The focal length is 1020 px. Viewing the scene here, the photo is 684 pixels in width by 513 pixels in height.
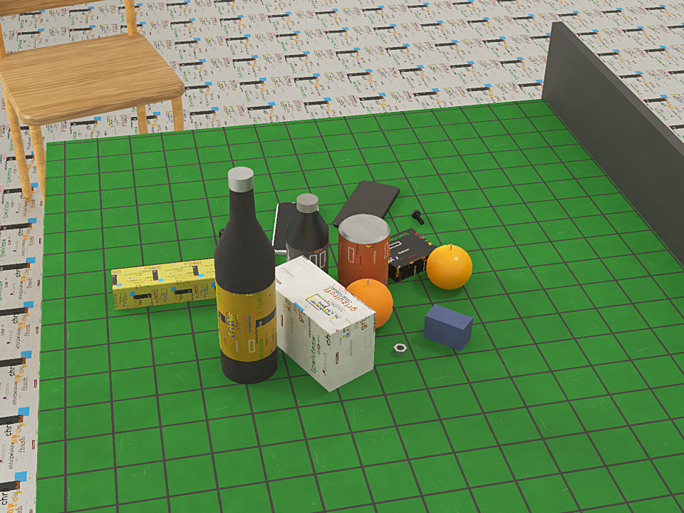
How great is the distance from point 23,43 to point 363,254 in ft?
9.899

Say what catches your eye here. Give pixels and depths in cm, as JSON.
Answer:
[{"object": "phone", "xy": [368, 201], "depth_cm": 170.0}, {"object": "box", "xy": [323, 324], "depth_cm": 129.2}]

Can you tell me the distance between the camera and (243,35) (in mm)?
4131

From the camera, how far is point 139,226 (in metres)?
1.640

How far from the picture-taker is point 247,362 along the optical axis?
132.1 centimetres

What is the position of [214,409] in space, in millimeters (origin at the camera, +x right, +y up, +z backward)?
(-164, -196, -1305)

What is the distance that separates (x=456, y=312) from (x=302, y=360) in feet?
0.741

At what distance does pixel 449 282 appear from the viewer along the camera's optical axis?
4.878ft

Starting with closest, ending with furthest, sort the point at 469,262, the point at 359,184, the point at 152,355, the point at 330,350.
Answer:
the point at 330,350 < the point at 152,355 < the point at 469,262 < the point at 359,184

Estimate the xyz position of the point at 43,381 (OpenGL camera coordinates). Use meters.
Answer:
(-0.393, -0.165, -1.341)

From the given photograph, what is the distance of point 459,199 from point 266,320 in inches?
21.72

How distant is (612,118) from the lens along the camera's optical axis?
175.6cm

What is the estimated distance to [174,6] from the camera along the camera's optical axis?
437.5 centimetres

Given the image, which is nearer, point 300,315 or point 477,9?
point 300,315

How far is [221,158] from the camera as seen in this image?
182.2cm

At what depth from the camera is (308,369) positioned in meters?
1.357

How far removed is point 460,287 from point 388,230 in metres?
0.157

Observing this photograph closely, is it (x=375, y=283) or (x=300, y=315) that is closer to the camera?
(x=300, y=315)
